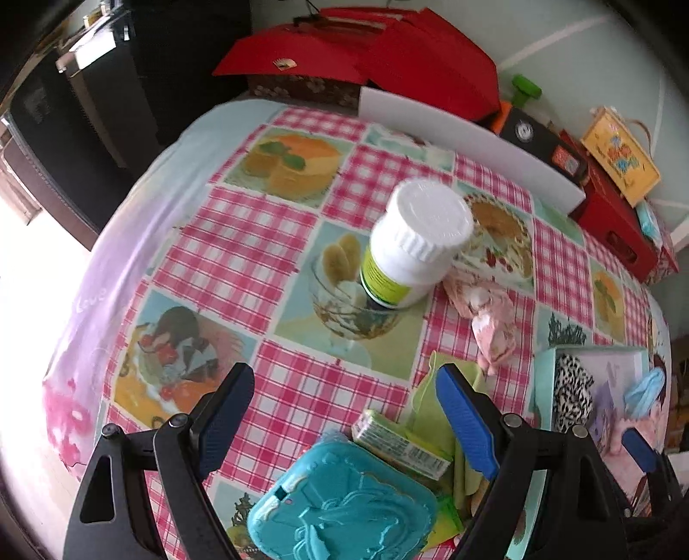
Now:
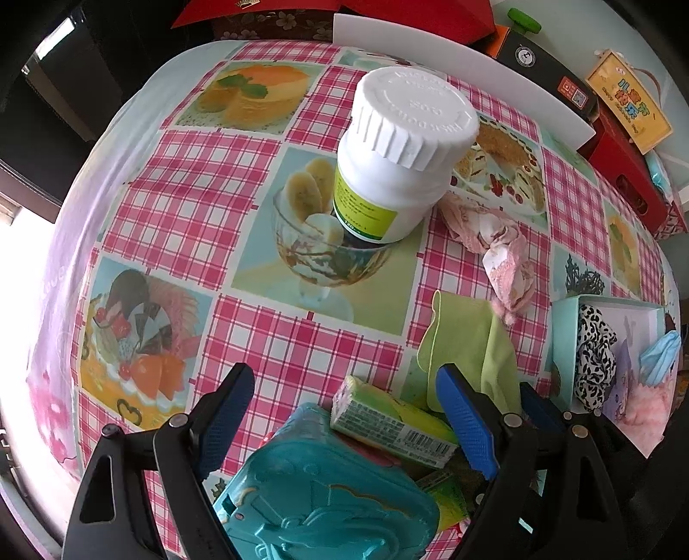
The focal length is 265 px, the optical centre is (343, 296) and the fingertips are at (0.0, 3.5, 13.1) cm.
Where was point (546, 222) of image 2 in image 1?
[532, 287]
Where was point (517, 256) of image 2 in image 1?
[497, 321]
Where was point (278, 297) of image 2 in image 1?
[313, 345]
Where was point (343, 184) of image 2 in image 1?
[373, 263]
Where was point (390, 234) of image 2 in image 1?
[404, 302]
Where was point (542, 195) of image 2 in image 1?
[530, 263]
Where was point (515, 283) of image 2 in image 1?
[495, 342]
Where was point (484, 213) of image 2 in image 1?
[475, 287]
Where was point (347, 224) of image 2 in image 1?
[371, 293]
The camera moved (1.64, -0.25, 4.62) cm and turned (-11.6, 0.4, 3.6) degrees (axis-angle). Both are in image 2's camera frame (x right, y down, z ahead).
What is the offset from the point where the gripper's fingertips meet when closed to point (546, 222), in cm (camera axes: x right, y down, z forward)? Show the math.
Match in image 1: (532, 287)
Lens distortion: too large to triangulate
Depth ≈ 18.5 cm
Right of the camera ≈ 18.8 cm
Down from the camera ≈ -6.8 cm
From the fingertips = (right, down, depth) − fingertips = (18.8, -6.8, 18.5) − (0.0, 3.5, 13.1) = (18.8, -10.3, 5.4) cm
Between the fingers? no
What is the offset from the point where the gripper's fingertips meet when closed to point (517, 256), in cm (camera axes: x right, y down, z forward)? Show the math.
Match in image 1: (497, 321)
Lens distortion: too large to triangulate
Depth ≈ 14.0 cm
Right of the camera ≈ 11.0 cm
Down from the camera ≈ -2.5 cm
From the fingertips = (right, down, depth) − fingertips = (11.0, -2.5, 14.0) − (0.0, 3.5, 13.1) = (11.0, -6.0, 0.9) cm
Between the fingers? no
